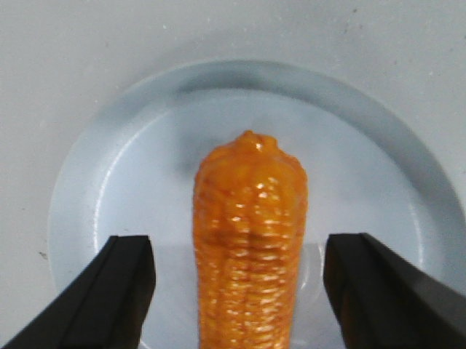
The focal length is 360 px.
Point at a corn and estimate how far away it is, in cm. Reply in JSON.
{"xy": [250, 200], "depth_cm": 11.7}
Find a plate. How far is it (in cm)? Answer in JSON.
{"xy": [125, 183], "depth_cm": 17.0}
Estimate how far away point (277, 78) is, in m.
0.146
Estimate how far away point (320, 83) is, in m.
0.142
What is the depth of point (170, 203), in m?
0.168
